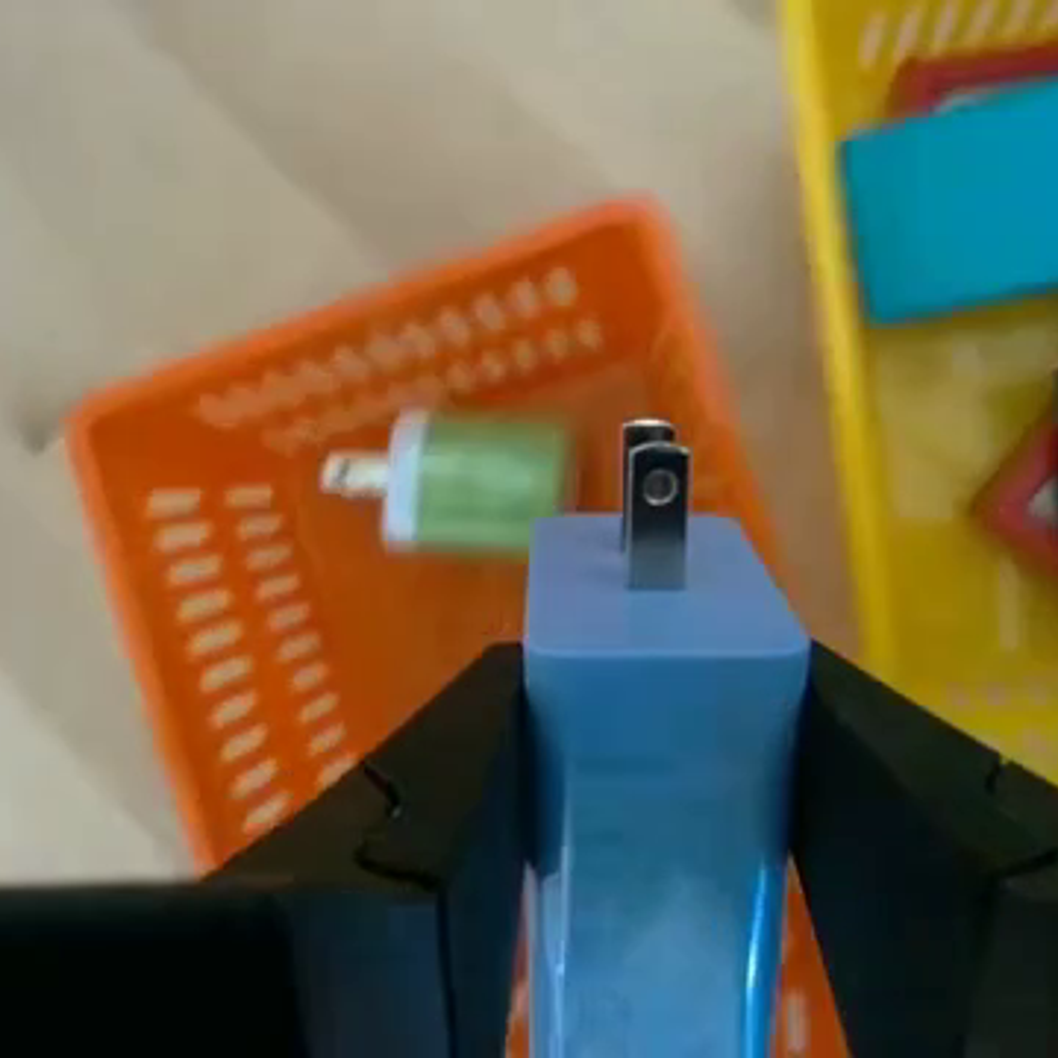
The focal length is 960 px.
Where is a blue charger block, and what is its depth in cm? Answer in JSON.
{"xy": [665, 671], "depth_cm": 8.8}
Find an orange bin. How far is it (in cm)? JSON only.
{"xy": [298, 630], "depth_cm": 21.4}
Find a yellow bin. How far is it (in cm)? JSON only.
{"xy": [977, 630], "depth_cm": 20.0}
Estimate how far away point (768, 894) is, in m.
0.095
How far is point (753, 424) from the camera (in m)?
0.209
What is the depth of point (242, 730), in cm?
18.5
